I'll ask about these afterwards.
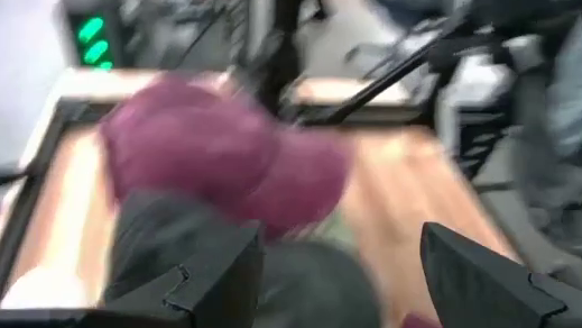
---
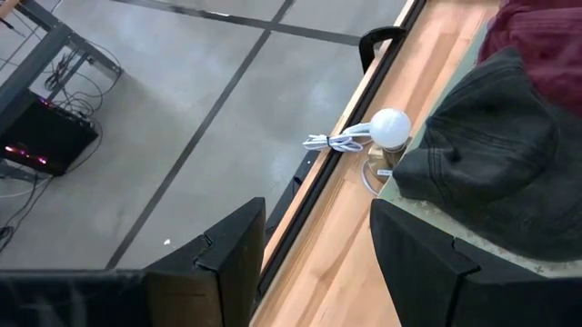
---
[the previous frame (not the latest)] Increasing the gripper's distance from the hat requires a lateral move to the right.
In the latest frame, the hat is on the right.
